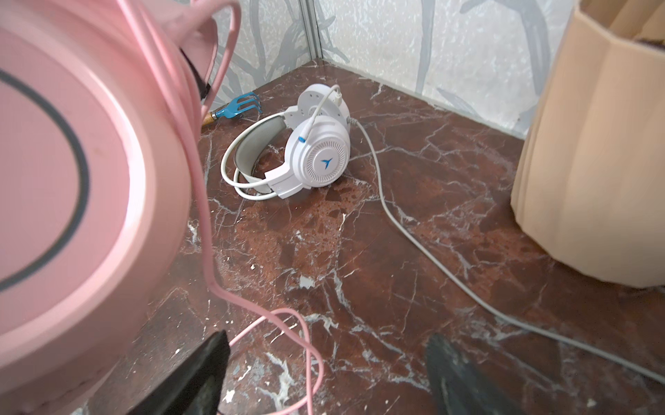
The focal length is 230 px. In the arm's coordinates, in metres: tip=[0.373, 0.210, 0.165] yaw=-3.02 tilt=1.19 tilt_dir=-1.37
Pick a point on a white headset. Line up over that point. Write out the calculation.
White headset: pixel (317, 149)
Where the gripper would land: (353, 388)
Gap right in the image: about -0.020 m
Gap up in the image: about 0.231 m
Image right, in the arm's axes = (cos(yaw), sin(yaw)) = (cos(-3.02), sin(-3.02)) = (-0.993, -0.121)
Image up, in the arm's axes = (-sin(yaw), cos(yaw)) = (0.121, -0.993)
Move = gap right * image right + gap up * image up = -0.020 * (-0.993, -0.121) + 0.231 * (0.121, -0.993) = (0.048, -0.227) m
New position = tip + move = (0.373, 0.210) + (0.048, -0.227) = (0.421, -0.017) m
Length of the move = sqrt(0.048^2 + (-0.227)^2) = 0.232 m
Already lined up (within 0.02 m)? 0.232 >= 0.02, so no
